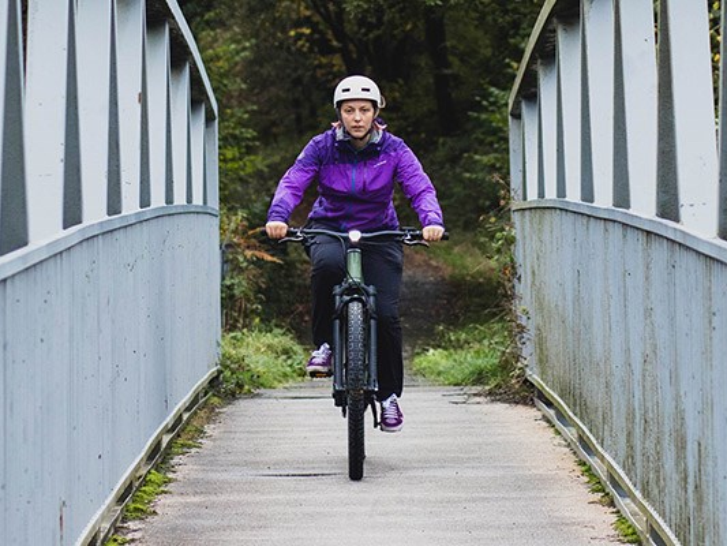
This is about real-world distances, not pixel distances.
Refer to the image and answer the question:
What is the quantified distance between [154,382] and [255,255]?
1961 centimetres

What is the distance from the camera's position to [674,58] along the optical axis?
907cm

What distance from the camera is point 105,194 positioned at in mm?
10467

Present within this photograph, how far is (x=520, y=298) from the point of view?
17844 mm

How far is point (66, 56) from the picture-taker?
8973mm

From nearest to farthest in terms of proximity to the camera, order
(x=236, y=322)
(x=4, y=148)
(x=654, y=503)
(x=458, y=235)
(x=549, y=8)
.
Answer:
(x=4, y=148) → (x=654, y=503) → (x=549, y=8) → (x=236, y=322) → (x=458, y=235)

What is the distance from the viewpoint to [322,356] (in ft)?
43.3

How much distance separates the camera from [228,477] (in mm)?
12402

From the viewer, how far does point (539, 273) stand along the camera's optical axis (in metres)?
16.0

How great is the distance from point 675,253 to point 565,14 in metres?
5.92

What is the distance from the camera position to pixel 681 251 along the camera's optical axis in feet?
27.1

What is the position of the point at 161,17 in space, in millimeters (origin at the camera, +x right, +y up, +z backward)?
(-1012, 1282, -13795)

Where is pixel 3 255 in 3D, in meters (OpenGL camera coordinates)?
(-0.93, 0.04, -7.09)

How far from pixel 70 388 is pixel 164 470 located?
423 cm

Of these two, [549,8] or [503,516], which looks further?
[549,8]

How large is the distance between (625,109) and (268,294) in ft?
103

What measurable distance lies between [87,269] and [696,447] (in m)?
2.26

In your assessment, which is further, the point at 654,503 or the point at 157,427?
the point at 157,427

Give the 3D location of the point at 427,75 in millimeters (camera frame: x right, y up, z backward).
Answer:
(1517, 4664, -65118)

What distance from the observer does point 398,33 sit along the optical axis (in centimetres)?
5787

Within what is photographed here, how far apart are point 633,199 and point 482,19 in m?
36.1

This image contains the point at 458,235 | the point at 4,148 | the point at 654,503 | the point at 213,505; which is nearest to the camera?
the point at 4,148
